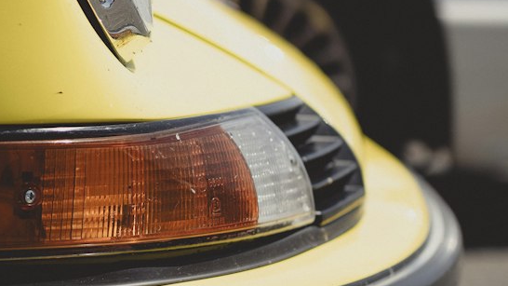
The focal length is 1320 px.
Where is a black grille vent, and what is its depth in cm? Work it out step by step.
Location: (321, 158)
Endpoints: (286, 101), (350, 209)
Size in pixels = √((350 − 286)² + (209 − 101)²) = 126 px
Real size ≈ 5.9 cm
Distance = focal length × real size ÷ size in pixels = 1320 × 5.9 ÷ 126 = 61.8 cm
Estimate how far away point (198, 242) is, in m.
0.530
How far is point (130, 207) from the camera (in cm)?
51.4
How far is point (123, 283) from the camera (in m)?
0.510
